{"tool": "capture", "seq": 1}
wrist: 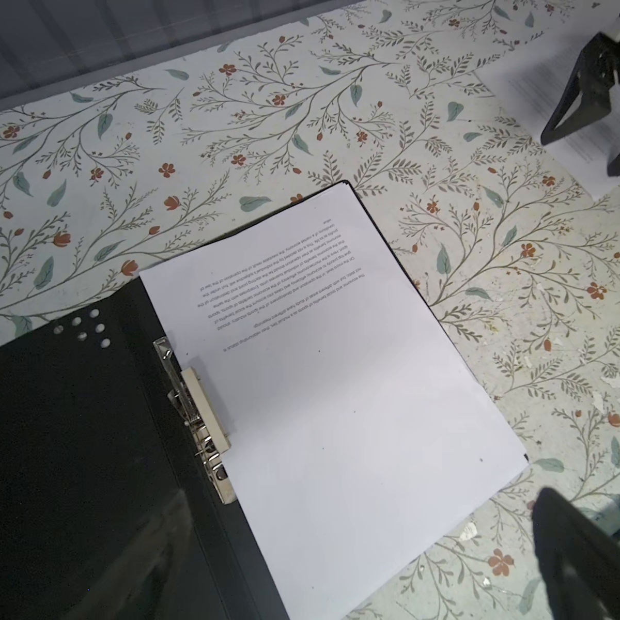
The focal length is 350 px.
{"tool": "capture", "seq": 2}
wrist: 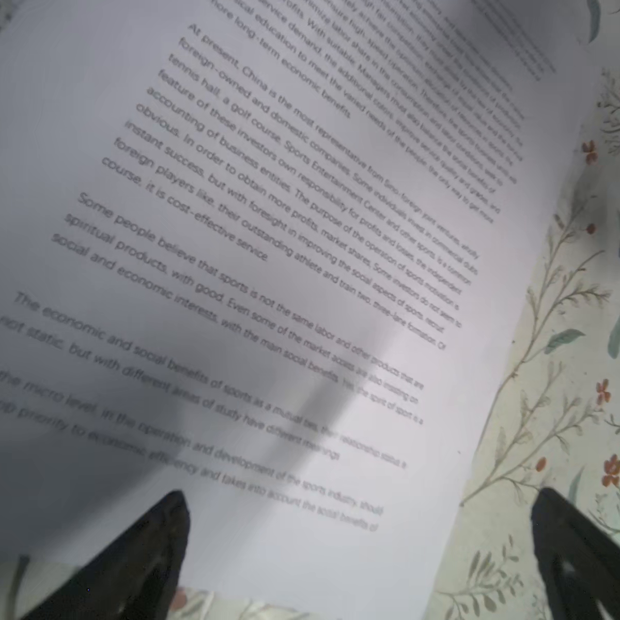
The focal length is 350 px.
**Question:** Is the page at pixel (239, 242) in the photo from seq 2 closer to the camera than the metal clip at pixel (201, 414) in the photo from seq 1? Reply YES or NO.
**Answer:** YES

